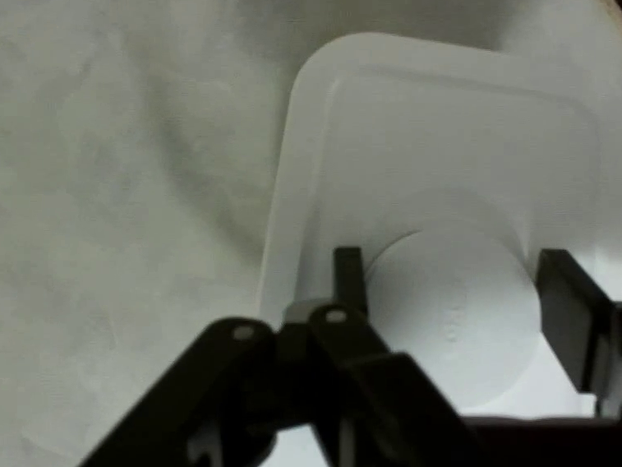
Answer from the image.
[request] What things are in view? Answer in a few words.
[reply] Black gripper, white plastic object, pale mottled surface
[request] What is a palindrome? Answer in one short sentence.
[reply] A palindrome is a word or phrase that reads the same forwards and backwards.
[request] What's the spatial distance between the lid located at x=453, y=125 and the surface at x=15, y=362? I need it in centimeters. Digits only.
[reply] 28.2
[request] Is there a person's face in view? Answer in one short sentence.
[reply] No, there is no face in view.
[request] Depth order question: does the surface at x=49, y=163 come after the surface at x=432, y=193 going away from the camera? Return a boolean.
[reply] true
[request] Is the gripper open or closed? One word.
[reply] Open
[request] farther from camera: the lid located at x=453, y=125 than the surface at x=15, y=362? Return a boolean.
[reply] false
